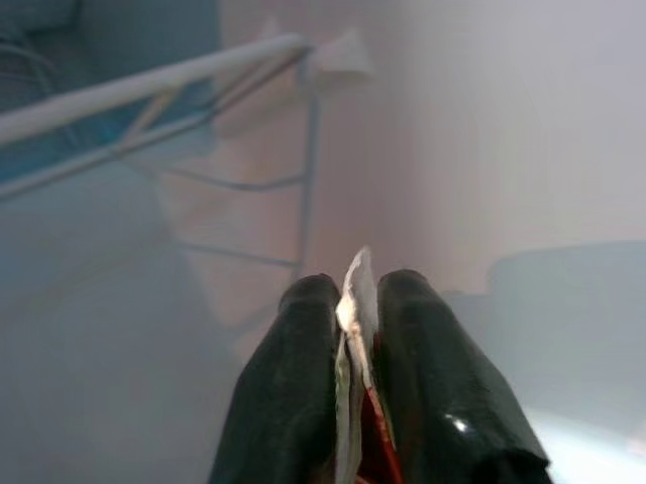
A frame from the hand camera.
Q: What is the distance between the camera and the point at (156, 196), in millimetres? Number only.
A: 224
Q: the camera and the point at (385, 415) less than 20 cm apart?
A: yes
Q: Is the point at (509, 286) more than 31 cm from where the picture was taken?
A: no
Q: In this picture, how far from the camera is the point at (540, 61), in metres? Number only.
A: 0.105
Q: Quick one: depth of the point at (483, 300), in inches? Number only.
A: 6.2
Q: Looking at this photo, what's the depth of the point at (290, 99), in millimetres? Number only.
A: 178
